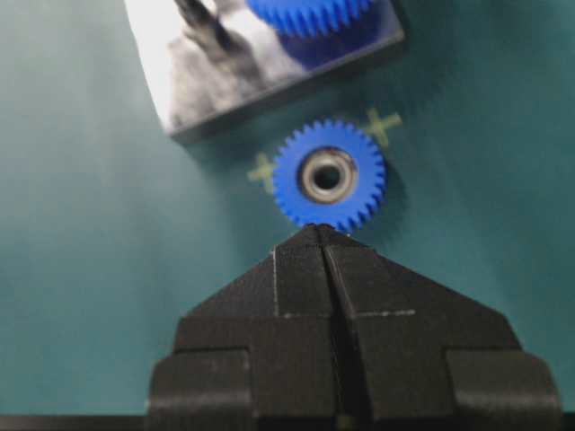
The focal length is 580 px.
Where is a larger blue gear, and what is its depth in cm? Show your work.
Location: (346, 215)
Opposite edges: (275, 167), (385, 182)
Span in the image = √((385 - 275)² + (182 - 167)²) = 111 px
Actual span ≈ 6.1 cm
Depth = focal length · actual span / span in the image = 580 · 6.1 / 111 = 31.9 cm
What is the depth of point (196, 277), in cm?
33.9
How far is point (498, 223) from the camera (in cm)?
30.6
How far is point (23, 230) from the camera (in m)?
0.370
